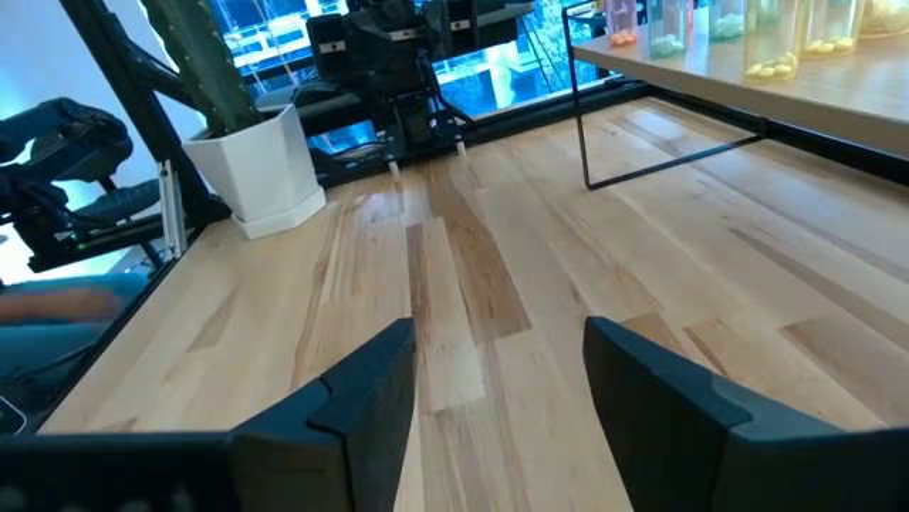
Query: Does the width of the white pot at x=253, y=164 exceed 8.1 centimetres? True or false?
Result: true
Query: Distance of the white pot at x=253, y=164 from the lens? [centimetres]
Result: 56.1 centimetres
